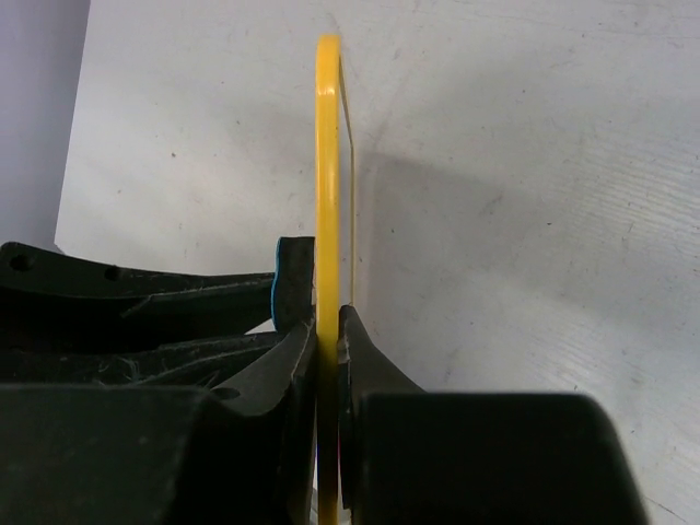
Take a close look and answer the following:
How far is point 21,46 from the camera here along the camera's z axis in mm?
559

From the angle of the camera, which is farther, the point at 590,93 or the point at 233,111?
the point at 233,111

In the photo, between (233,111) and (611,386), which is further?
(233,111)

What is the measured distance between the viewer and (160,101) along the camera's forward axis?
47.5 centimetres

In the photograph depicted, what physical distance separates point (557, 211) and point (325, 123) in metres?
0.196

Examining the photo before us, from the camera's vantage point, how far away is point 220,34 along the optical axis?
1.359ft

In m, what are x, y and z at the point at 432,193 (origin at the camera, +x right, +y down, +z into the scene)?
(0.057, -0.053, 0.297)

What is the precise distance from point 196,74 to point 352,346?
1.402ft

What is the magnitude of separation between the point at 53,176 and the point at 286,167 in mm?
490

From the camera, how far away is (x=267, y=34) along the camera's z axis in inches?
14.94

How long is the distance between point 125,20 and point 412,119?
0.424 m

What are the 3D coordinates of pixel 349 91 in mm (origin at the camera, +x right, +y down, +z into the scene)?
(-1, -138, 332)

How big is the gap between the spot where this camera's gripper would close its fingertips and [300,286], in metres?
0.024

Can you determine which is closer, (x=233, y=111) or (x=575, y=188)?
(x=575, y=188)

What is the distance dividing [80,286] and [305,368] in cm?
12.7

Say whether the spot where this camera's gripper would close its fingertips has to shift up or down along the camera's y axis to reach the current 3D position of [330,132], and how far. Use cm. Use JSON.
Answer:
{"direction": "up", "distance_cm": 5.0}

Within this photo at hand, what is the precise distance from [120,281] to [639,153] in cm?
26.5

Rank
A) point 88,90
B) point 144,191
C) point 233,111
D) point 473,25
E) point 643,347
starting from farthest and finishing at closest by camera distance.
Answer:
point 88,90 → point 144,191 → point 233,111 → point 473,25 → point 643,347

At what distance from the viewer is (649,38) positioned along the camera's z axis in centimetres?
22.4

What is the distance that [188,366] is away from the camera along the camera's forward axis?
160mm

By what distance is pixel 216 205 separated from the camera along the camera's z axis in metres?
0.427

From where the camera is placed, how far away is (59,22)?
57.7 centimetres

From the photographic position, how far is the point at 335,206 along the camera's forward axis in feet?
0.355

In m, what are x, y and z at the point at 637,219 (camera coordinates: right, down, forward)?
(0.156, -0.027, 0.230)

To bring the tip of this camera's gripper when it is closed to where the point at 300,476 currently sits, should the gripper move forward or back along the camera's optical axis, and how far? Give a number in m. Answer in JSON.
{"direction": "back", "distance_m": 0.052}

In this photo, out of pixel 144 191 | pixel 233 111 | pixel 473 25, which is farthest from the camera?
pixel 144 191

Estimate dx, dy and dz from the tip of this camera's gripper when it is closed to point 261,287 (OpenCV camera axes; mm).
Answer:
(-31, -9, 31)
